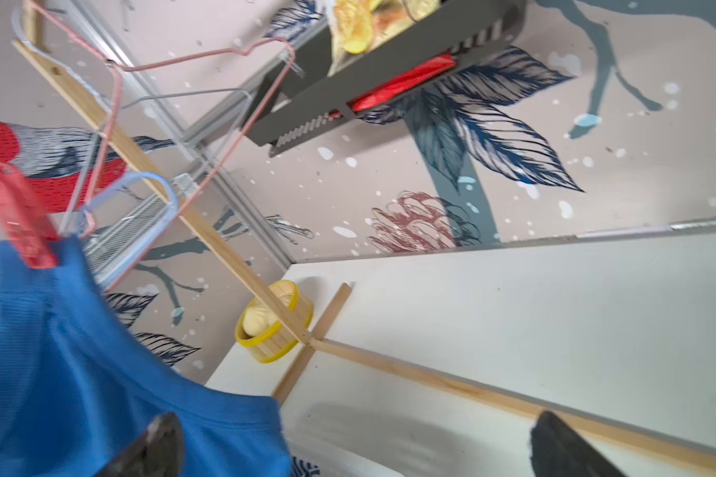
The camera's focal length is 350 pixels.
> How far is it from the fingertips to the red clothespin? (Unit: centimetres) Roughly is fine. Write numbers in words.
twenty-one centimetres
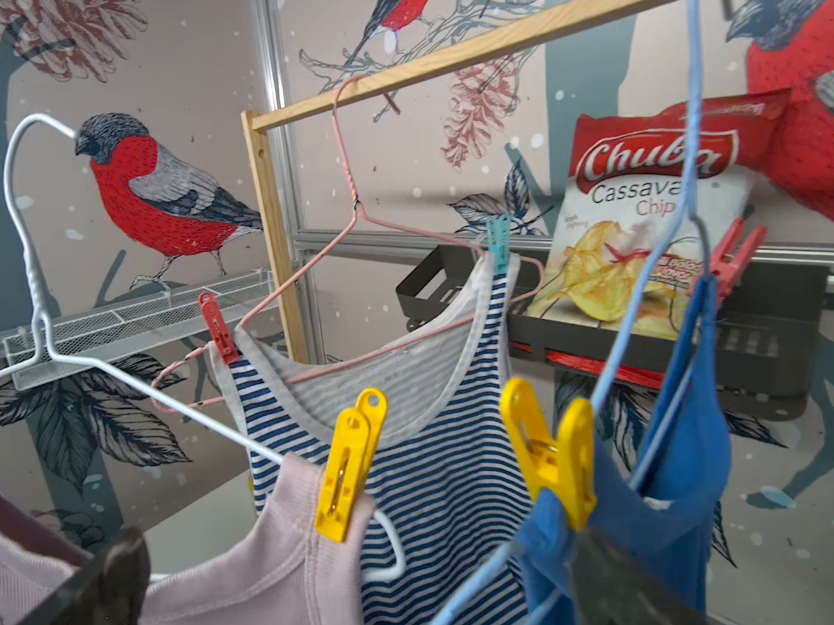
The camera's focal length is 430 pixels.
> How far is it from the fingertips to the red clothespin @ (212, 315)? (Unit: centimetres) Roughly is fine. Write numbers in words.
twenty-seven centimetres
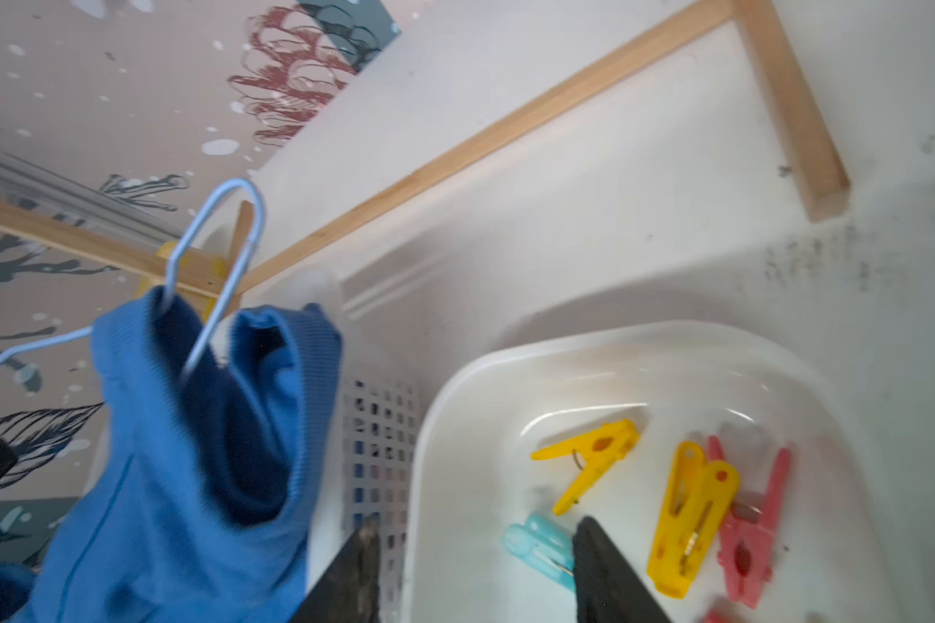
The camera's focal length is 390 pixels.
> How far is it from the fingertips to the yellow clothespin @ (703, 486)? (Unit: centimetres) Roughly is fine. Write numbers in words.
eleven centimetres
